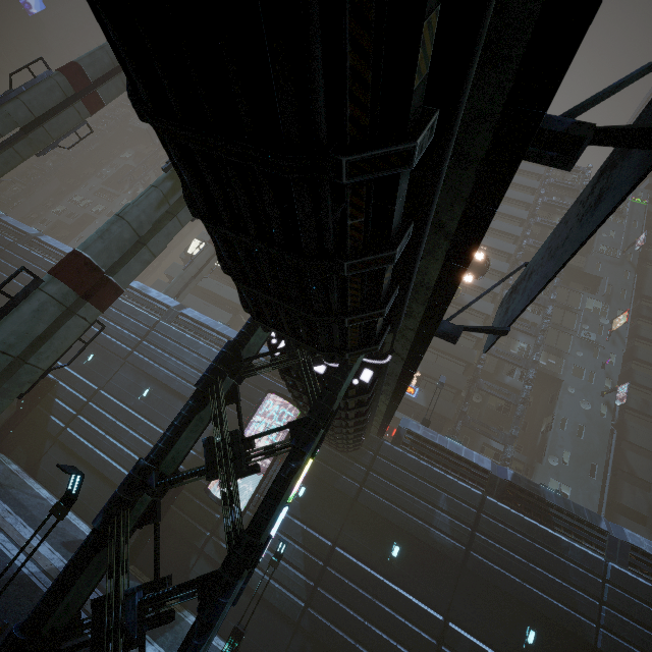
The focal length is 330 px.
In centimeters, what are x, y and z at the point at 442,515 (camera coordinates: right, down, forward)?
(618, 1006, 1727)

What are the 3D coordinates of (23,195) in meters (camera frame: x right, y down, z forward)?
(-48.27, -20.92, 52.09)

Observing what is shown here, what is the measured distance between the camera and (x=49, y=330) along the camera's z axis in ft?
35.5

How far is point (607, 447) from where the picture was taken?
30.1 m

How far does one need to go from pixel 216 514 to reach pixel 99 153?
2667 inches

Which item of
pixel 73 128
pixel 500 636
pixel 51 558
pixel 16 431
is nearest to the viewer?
pixel 51 558

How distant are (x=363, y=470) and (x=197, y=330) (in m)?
15.2

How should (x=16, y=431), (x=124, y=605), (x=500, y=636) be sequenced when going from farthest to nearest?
1. (x=16, y=431)
2. (x=500, y=636)
3. (x=124, y=605)

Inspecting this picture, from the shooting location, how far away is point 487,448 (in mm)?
31203

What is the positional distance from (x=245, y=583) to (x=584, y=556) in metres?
18.4

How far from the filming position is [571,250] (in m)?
5.41

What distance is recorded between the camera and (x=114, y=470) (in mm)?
19422

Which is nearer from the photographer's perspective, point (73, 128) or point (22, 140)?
point (22, 140)

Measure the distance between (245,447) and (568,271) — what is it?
46.1m

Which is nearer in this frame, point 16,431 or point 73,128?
point 73,128

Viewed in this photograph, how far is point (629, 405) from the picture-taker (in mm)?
32688

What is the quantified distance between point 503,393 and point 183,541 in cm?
3134

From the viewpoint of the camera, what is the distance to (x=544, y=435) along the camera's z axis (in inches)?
1254

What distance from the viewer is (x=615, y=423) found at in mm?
30734

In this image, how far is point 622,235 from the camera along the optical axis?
40.7 meters

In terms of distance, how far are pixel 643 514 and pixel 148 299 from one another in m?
46.0

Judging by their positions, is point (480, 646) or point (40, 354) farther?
point (480, 646)

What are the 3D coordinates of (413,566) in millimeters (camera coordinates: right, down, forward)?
(4404, 12183, 16484)
